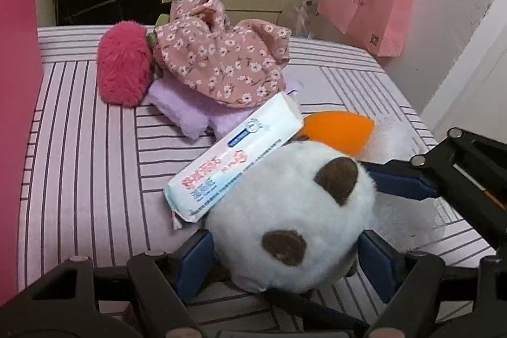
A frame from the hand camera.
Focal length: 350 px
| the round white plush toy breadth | 7.6 cm |
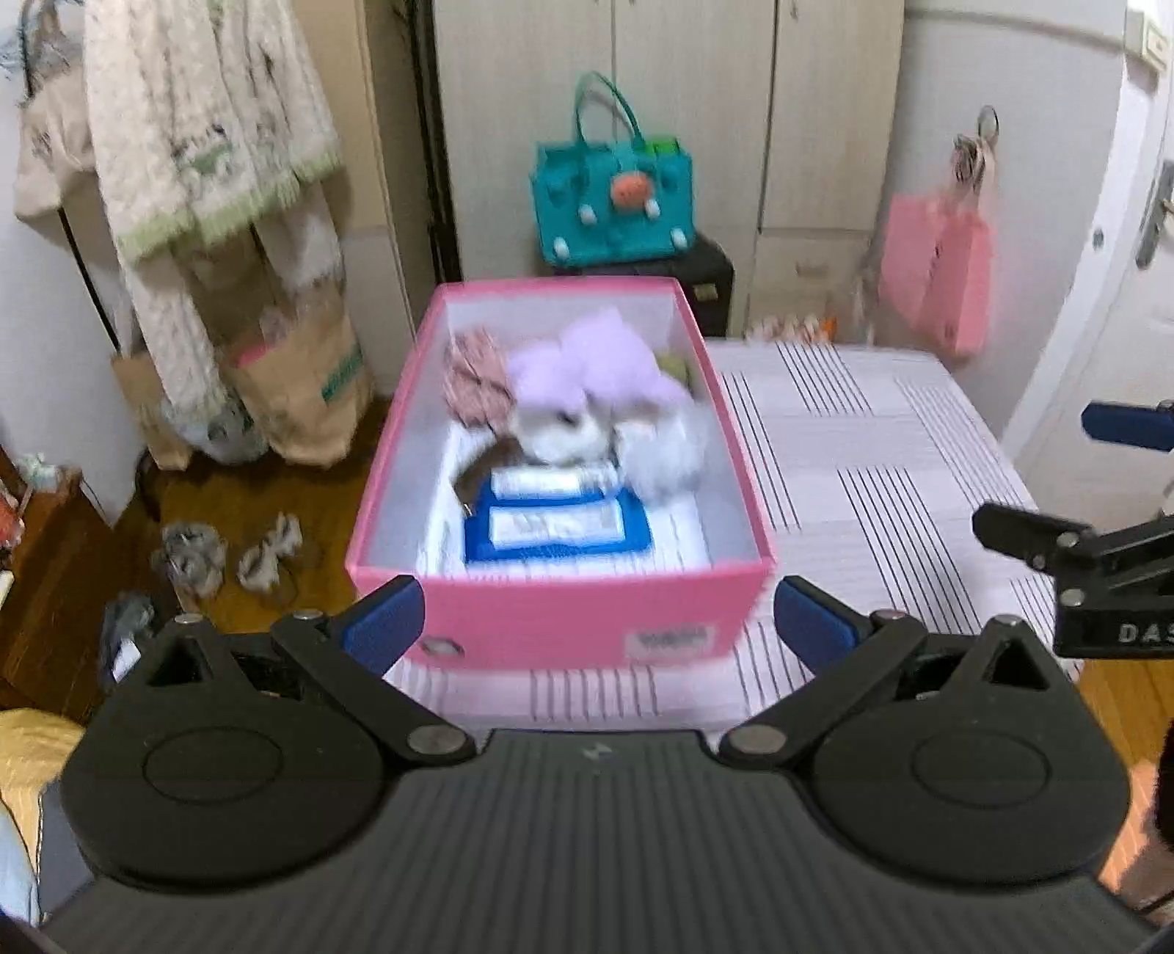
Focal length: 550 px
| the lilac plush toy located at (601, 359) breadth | 10.0 cm |
